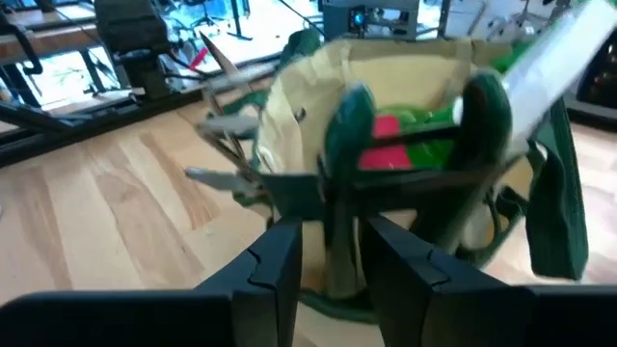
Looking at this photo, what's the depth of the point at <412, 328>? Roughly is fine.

66 mm

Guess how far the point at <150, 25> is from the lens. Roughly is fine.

438 mm

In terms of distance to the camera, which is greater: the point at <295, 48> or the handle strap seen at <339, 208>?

The point at <295, 48>

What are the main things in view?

A bag with items in it, a black gripper, a wooden surface, a chair

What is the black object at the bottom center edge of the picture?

It is the robot's gripper, with its two fingers pointing up into the view.

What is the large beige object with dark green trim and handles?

A tool bag or tote

